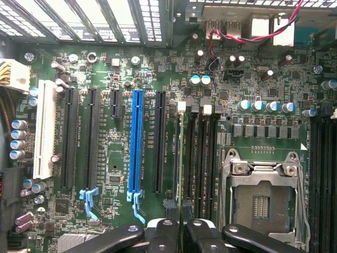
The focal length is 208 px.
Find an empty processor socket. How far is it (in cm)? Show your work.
Location: (260, 197)
Edges: (234, 207), (288, 208)
Apparent size = √((288 - 234)² + (208 - 207)²) = 54 px
Real size ≈ 5.0 cm
Distance from the camera = focal length · real size / apparent size = 208 · 5.0 / 54 = 19.3 cm
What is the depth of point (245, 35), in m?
0.178
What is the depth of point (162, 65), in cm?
19.4
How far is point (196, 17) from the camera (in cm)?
16.9
